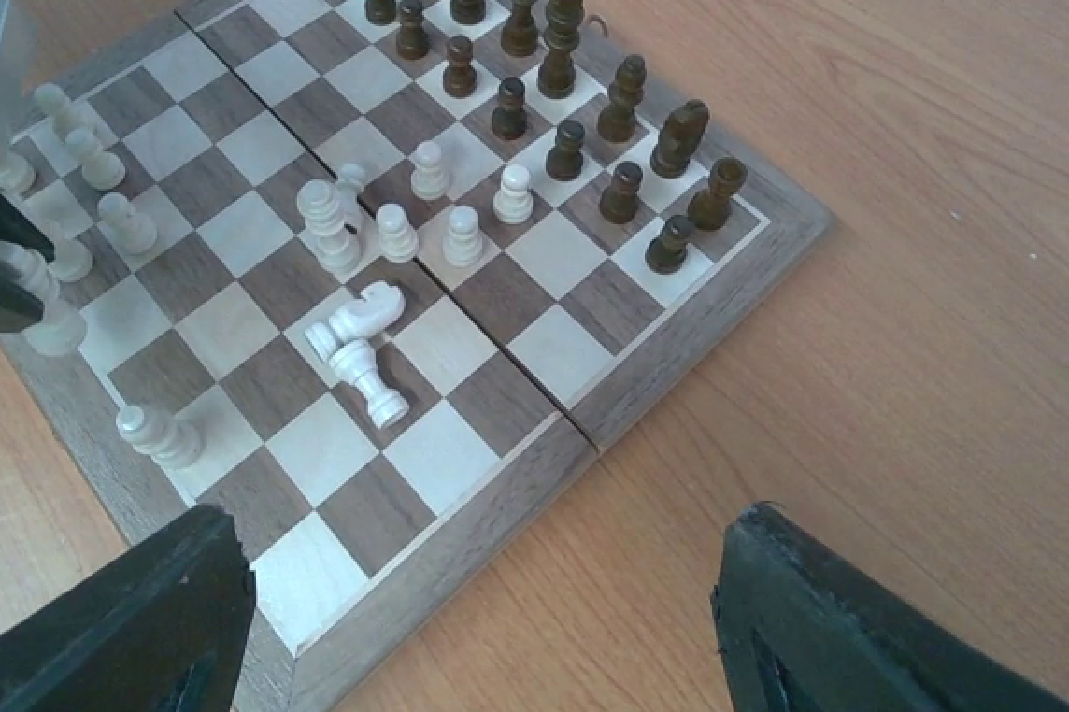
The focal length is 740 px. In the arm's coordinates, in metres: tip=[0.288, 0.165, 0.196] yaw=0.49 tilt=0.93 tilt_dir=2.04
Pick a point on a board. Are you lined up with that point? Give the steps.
Board: at (527, 359)
Where the gripper would land, going straight down: (468, 619)
Gap right in the picture ≈ 0.021 m
Gap up in the picture ≈ 0.088 m
Picture right, in the arm's axes = (cos(yaw), sin(yaw)) = (cos(0.49), sin(0.49)) = (0.882, 0.471)
Picture up, in the arm's axes = (-sin(yaw), cos(yaw)) = (-0.471, 0.882)
Move = gap right × picture right + gap up × picture up = 0.021 × (0.882, 0.471) + 0.088 × (-0.471, 0.882) = (-0.023, 0.088) m
New position = tip + move = (0.288, 0.165) + (-0.023, 0.088) = (0.265, 0.253) m
Distance to move = √((-0.023)² + 0.088²) = 0.091 m
Lined up (within 0.02 m)? 0.091 ≥ 0.02, so no
